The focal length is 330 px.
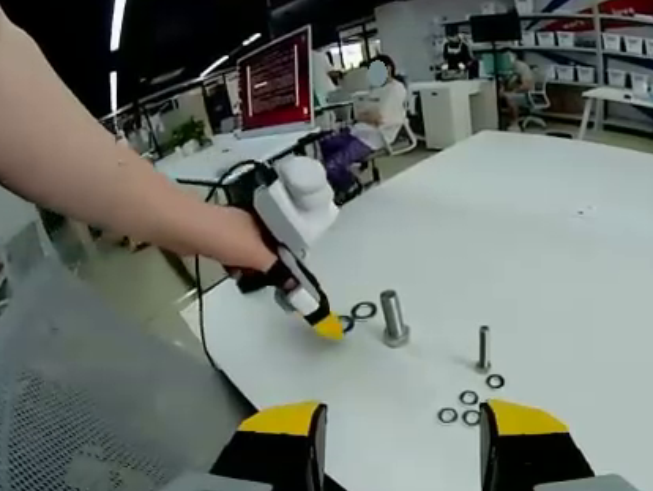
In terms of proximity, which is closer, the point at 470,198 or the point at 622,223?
the point at 622,223

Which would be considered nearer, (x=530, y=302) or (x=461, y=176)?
(x=530, y=302)

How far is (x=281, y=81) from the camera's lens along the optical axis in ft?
2.473

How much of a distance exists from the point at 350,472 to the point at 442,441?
8.7 cm

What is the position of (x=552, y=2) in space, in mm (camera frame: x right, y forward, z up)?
(3408, 3413, 4136)

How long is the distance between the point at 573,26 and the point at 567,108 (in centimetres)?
147.7

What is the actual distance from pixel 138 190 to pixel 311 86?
21.42 inches

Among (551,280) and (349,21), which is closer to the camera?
(551,280)

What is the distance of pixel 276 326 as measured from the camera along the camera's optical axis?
17.96 inches

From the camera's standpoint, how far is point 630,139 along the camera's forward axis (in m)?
2.926

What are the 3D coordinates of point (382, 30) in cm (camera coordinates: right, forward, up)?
(88.0, 542.9, 416.3)

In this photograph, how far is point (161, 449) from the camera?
319mm

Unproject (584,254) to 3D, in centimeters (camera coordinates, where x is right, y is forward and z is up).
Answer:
(38.1, 39.0, -1.1)

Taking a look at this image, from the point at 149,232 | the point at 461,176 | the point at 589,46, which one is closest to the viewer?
the point at 149,232

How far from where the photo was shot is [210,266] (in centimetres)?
211.1

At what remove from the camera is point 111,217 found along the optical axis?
0.782ft

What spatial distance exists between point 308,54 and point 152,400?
2.350ft

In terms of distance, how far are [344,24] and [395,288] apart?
6.759m

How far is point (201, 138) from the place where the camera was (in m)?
2.941

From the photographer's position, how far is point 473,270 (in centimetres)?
43.9

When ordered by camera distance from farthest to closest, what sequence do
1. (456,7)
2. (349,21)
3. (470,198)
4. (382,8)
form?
(349,21), (382,8), (456,7), (470,198)

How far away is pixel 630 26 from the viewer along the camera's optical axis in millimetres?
2483

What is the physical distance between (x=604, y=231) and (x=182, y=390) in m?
0.709
